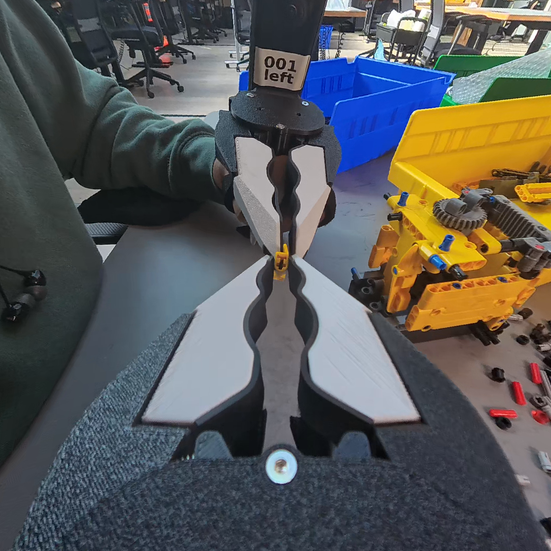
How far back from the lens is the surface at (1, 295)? 7.3 inches
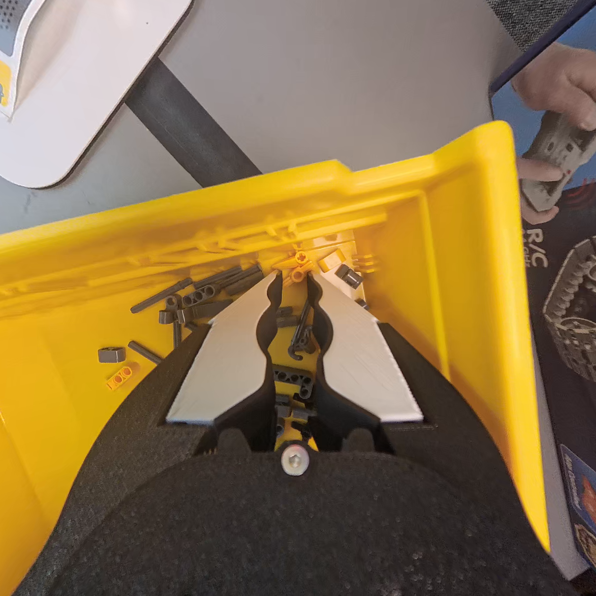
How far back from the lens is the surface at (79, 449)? 6.9 inches
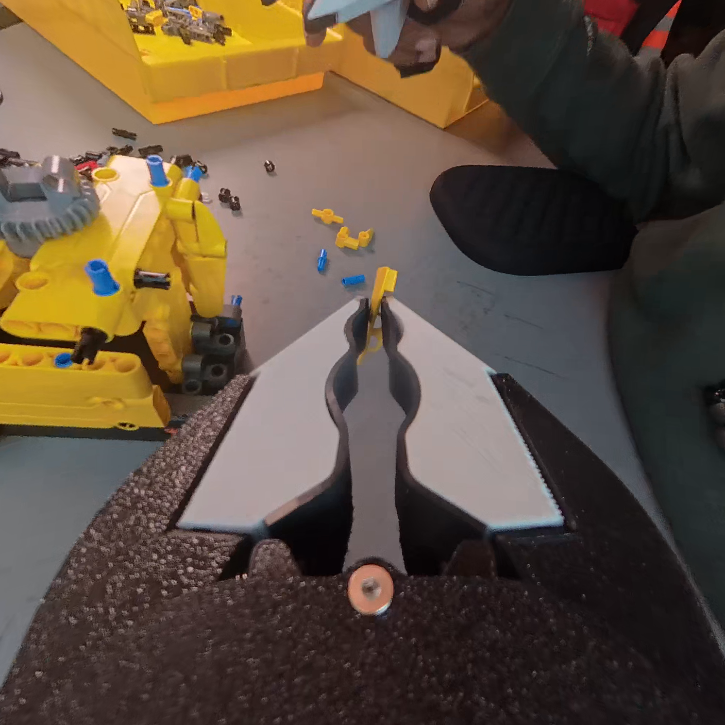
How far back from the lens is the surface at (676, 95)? 11.4 inches
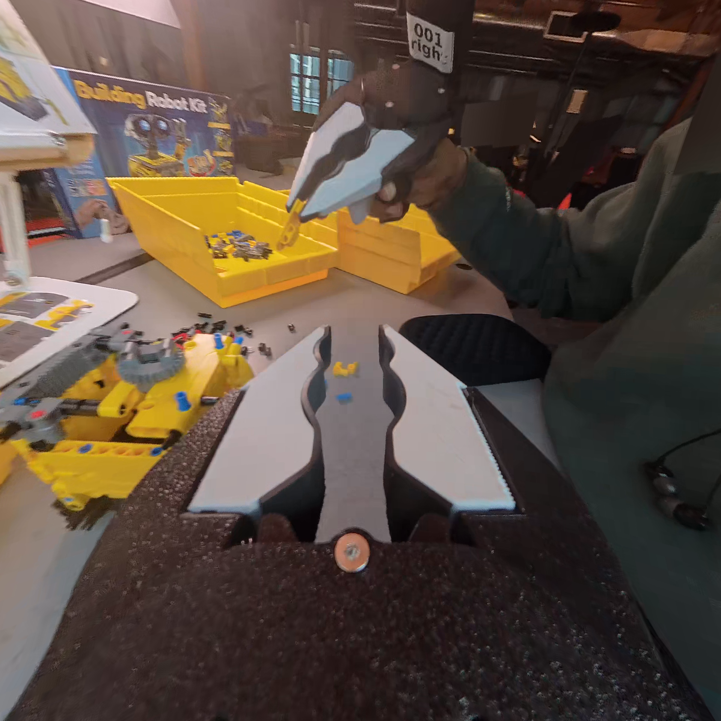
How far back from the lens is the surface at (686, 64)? 158.5 inches
